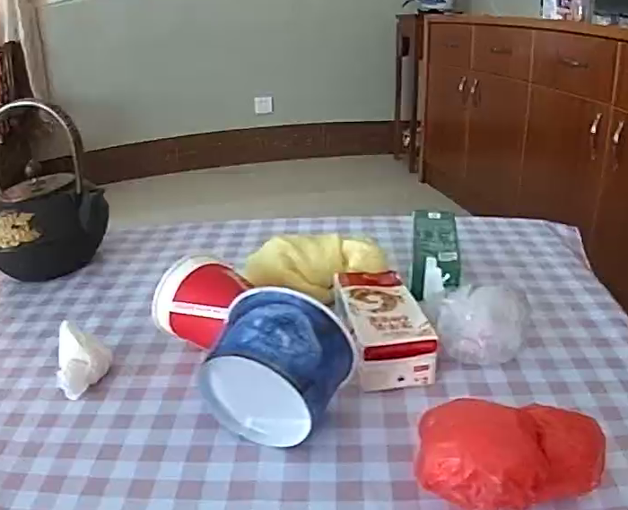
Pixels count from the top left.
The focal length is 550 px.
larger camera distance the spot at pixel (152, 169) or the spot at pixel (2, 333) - the spot at pixel (152, 169)
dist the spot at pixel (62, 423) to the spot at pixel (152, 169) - 8 feet
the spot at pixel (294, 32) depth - 8 feet
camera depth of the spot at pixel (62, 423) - 1 foot
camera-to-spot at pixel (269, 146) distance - 9 feet
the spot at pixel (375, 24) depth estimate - 9 feet
